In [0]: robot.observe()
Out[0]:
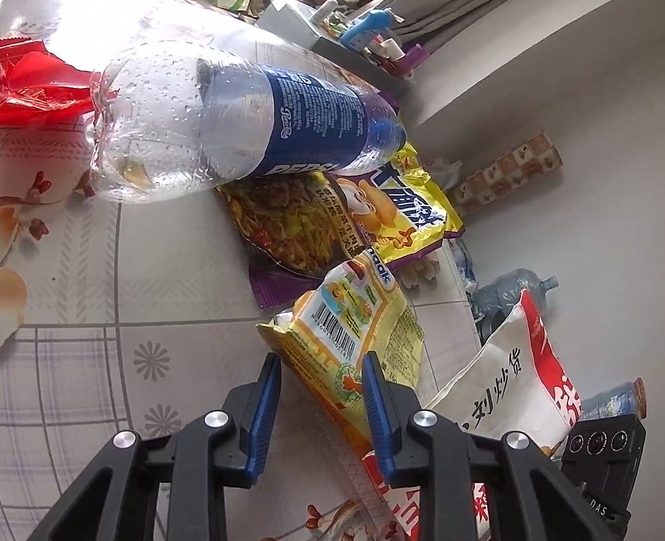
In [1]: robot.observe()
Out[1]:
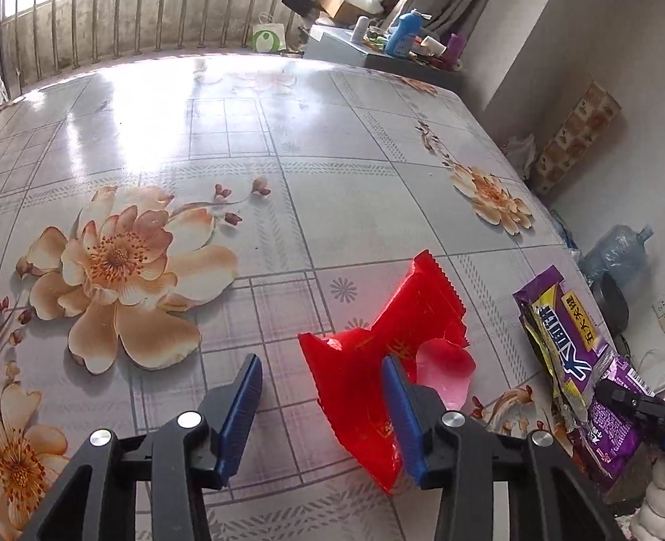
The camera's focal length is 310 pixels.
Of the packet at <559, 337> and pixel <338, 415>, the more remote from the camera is the packet at <559, 337>.
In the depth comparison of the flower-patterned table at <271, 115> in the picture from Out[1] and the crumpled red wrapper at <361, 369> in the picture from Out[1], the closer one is the crumpled red wrapper.
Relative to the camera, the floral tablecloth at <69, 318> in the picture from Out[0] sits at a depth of 83 millimeters.
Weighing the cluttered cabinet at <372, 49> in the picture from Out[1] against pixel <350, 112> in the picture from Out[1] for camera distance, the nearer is pixel <350, 112> in the picture from Out[1].
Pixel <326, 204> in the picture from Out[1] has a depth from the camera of 198 millimeters.
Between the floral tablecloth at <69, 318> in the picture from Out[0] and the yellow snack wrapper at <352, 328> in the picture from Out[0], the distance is 116 millimeters.
